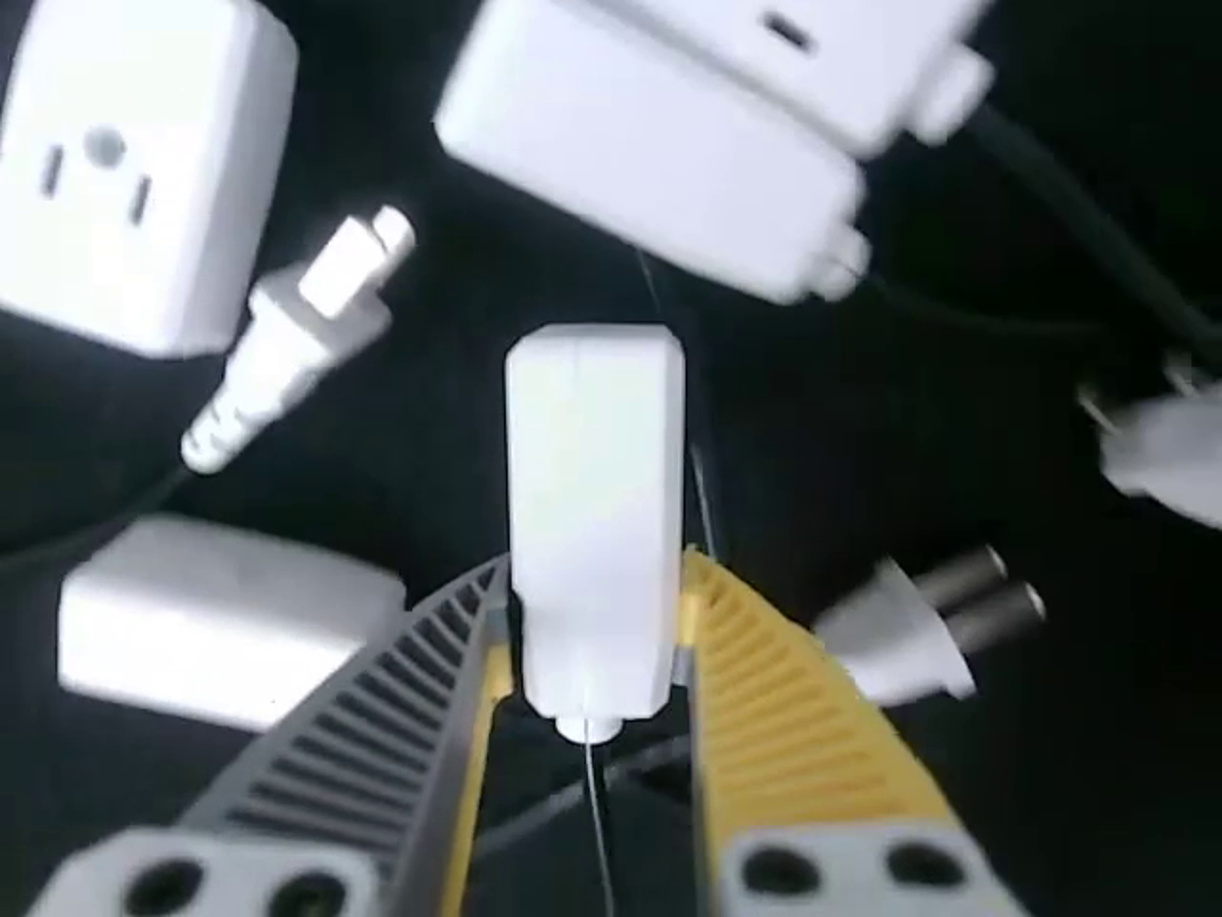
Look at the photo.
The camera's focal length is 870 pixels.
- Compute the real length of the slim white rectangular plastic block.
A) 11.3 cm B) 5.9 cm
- B
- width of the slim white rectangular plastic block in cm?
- 2.3 cm.
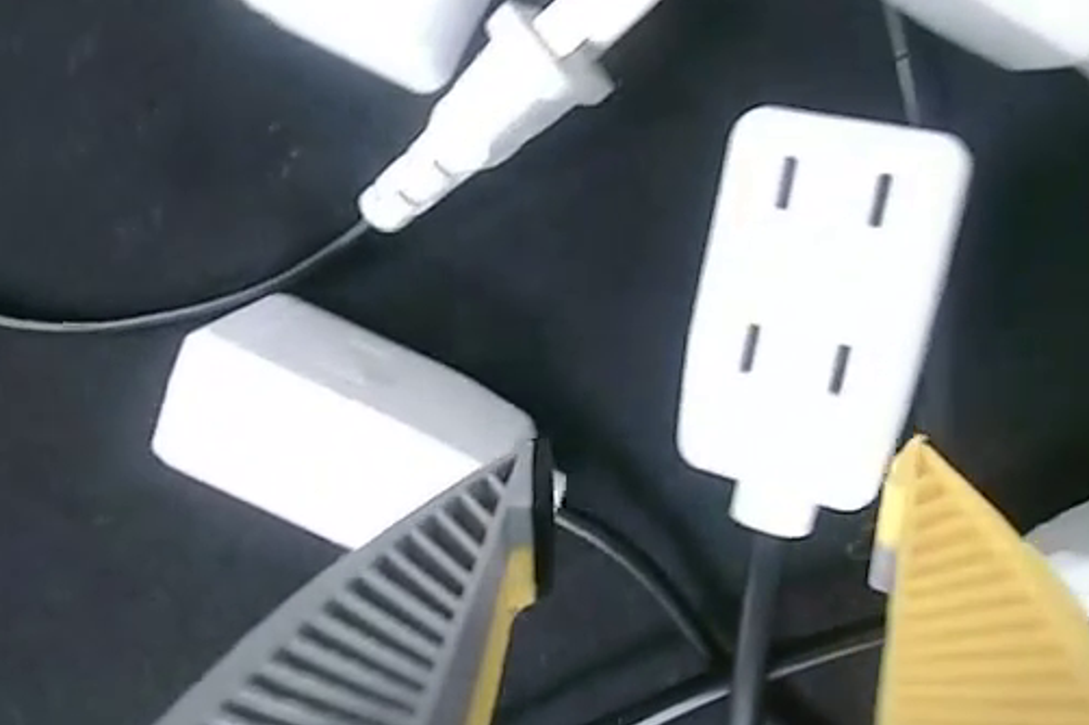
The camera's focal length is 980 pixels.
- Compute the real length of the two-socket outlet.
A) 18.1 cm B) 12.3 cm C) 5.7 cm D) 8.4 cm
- C
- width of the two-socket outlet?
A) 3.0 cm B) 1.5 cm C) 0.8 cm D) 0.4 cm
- A
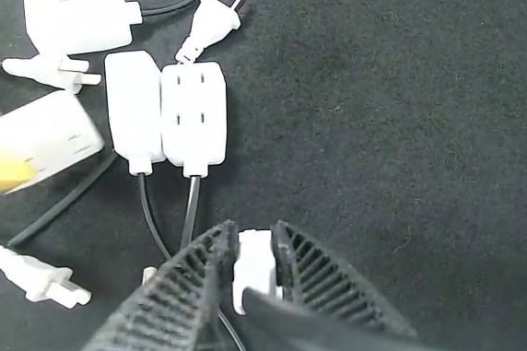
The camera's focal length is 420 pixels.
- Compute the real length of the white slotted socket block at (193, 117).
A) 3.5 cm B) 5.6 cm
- B
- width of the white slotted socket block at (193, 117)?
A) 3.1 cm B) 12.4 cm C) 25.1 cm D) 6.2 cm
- A
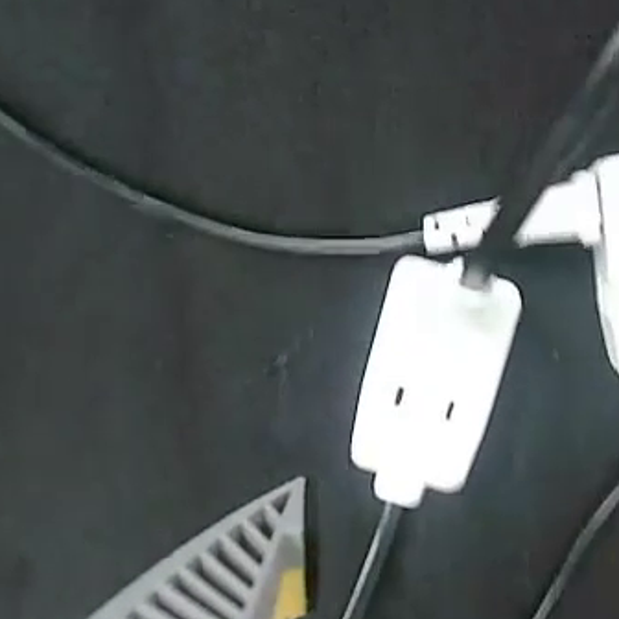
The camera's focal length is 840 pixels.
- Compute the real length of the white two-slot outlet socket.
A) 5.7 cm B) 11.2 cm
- A
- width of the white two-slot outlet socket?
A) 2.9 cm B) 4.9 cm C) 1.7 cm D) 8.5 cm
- A
